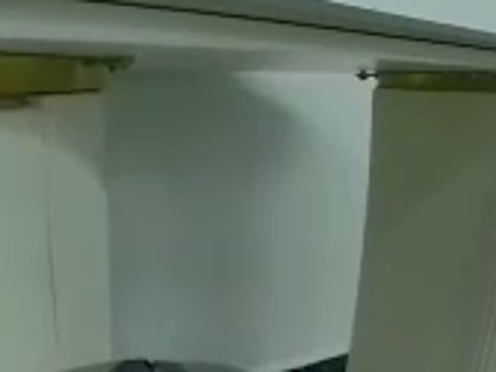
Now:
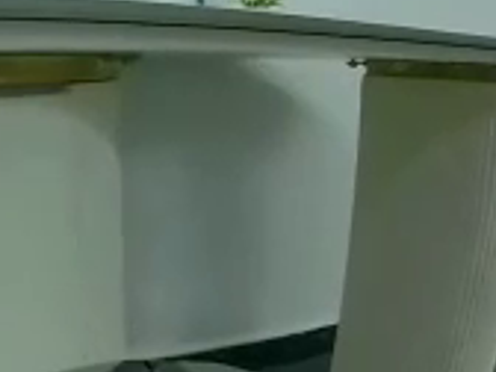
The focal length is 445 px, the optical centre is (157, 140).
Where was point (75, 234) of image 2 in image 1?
[53, 286]
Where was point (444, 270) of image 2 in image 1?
[468, 297]
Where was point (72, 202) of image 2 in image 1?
[49, 246]
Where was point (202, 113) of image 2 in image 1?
[193, 130]
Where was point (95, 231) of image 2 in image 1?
[80, 278]
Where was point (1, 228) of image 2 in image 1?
out of view
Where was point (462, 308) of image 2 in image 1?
[486, 337]
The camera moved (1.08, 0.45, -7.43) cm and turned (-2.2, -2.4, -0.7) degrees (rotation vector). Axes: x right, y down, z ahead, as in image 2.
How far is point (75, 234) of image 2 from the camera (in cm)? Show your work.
In image 1: (53, 286)
Lens distortion: too large to triangulate
Estimated depth ≈ 33.9 cm
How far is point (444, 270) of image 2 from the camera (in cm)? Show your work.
In image 1: (468, 297)
Lens distortion: too large to triangulate
Estimated depth ≈ 54.7 cm
